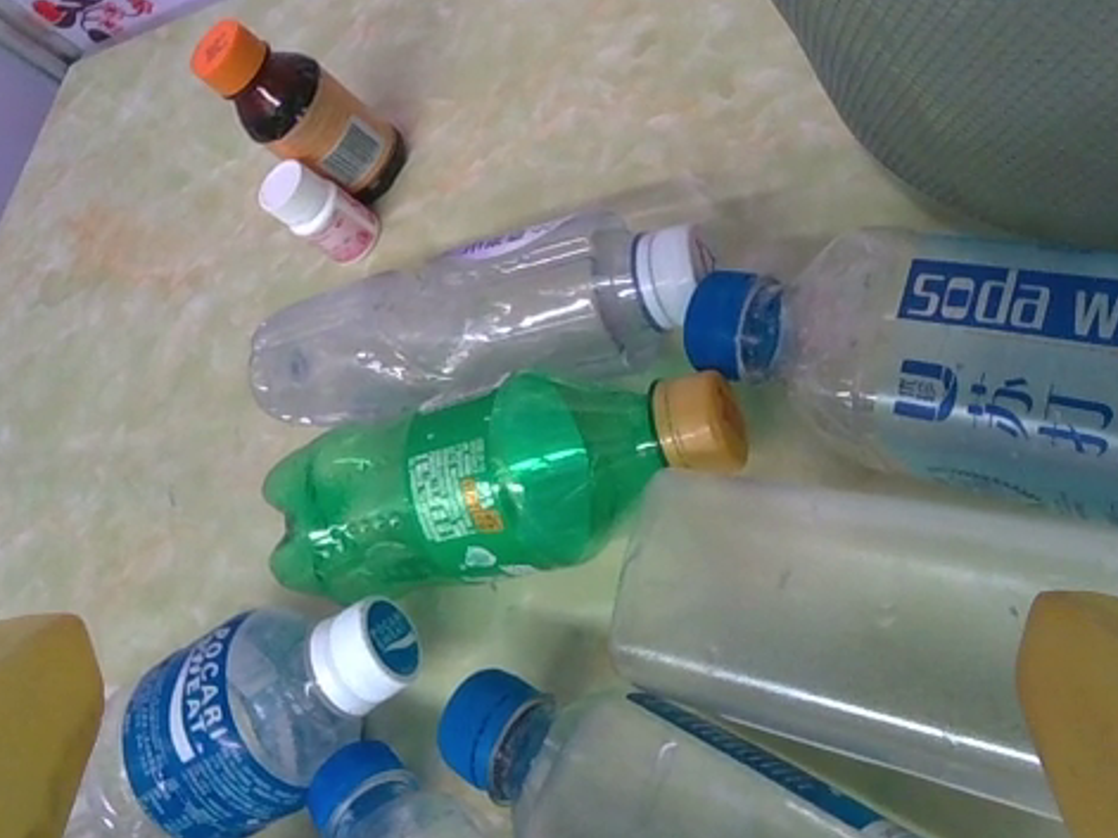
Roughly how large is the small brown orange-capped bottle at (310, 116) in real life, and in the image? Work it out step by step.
True span ≈ 10.3 cm
Endpoints: (197, 44), (397, 172)
Span in pixels = √((397 − 197)² + (172 − 44)²) = 237 px
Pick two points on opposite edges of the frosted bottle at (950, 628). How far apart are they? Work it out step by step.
True span ≈ 5.4 cm
Endpoints: (927, 777), (969, 509)
Span in pixels = √((969 − 927)² + (777 − 509)²) = 271 px
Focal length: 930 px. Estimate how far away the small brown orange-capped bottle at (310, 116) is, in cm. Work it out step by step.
Distance = focal length × true span ÷ span in pixels = 930 × 10.3 ÷ 237 = 40.4 cm
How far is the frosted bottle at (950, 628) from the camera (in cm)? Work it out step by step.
Distance = focal length × true span ÷ span in pixels = 930 × 5.4 ÷ 271 = 18.5 cm
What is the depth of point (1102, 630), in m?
0.080
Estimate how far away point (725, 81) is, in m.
0.357
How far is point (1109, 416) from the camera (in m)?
0.188
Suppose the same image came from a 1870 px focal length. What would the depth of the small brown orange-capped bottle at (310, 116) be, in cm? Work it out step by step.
Distance = focal length × true span ÷ span in pixels = 1870 × 10.3 ÷ 237 = 81.3 cm
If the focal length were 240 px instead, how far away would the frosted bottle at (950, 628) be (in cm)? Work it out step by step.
Distance = focal length × true span ÷ span in pixels = 240 × 5.4 ÷ 271 = 4.8 cm
